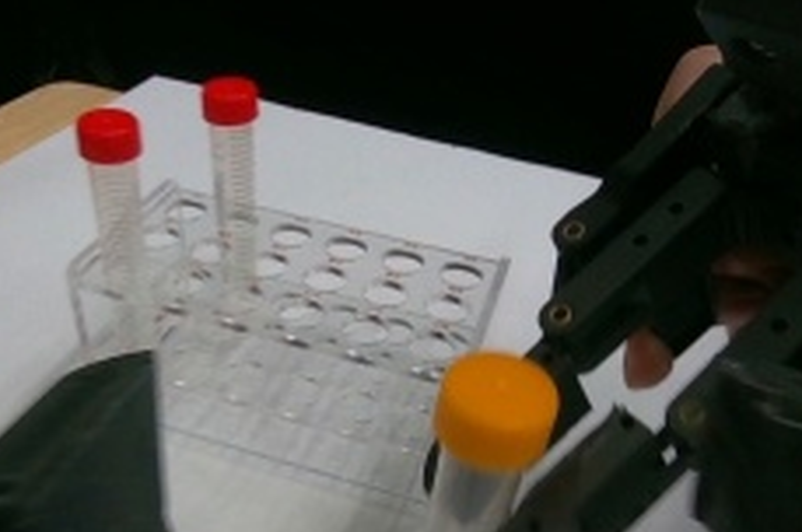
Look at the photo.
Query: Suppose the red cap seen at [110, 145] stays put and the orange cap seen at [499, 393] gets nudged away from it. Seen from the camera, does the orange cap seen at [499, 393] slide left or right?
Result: right
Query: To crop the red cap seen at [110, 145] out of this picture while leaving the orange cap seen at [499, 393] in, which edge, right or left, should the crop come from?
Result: left
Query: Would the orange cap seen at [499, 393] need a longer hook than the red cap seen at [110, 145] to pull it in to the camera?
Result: no
